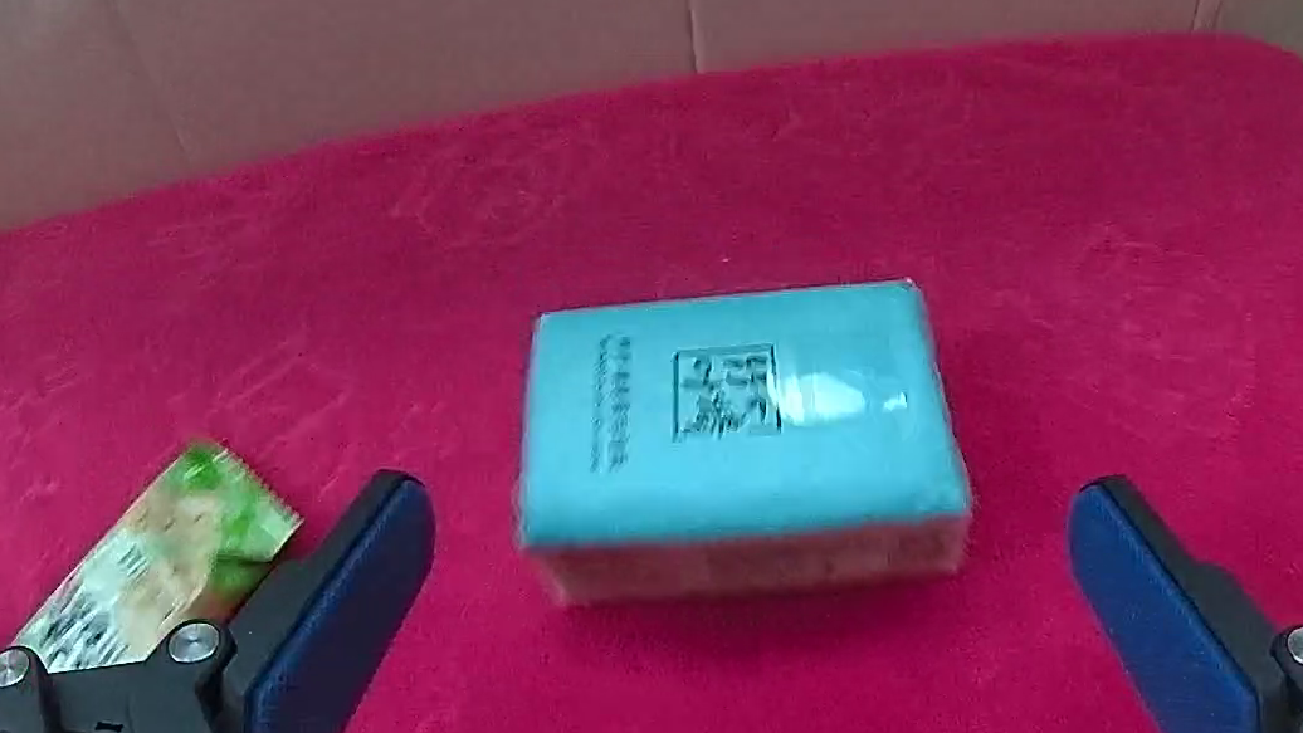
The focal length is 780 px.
To spot the green snack packet at <198, 541> near the end of an edge-to-edge sweep of the photo, should the sweep begin at the right or left edge?

right

To push the green snack packet at <198, 541> off the farther of the photo's left and right edges, which side of it do I poke, right or left?

left

